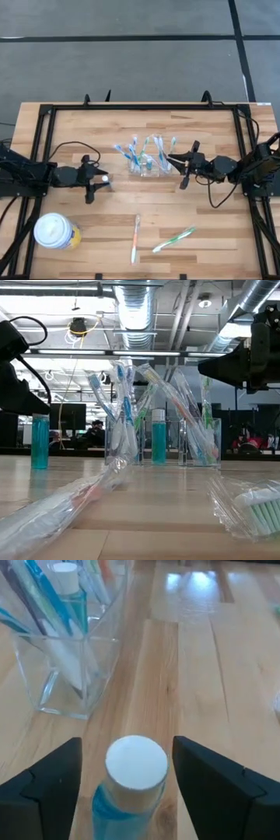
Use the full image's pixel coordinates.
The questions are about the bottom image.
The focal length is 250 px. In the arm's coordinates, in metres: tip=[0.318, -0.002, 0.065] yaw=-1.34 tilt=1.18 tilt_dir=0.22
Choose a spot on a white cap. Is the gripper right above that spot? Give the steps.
White cap: pixel (135, 769)
Where the gripper would land: (122, 820)
Gap right in the image ≈ -0.001 m
Gap up in the image ≈ -0.018 m, ignoring height (the point only appears above the landing spot because of the viewpoint)
Image right, in the arm's axes = (cos(yaw), sin(yaw)) = (cos(-1.34), sin(-1.34)) = (0.229, -0.973)
Image up, in the arm's axes = (-sin(yaw), cos(yaw)) = (0.973, 0.229)
Move = gap right × image right + gap up × image up = -0.001 × (0.229, -0.973) + (-0.018) × (0.973, 0.229) = (-0.018, -0.003) m
Goal = tip + move = (0.318, -0.002) + (-0.018, -0.003) = (0.300, -0.005) m
Length of the move = √((-0.018)² + (-0.003)²) = 0.018 m
Lined up (within 0.02 m)? 0.018 < 0.02, so yes
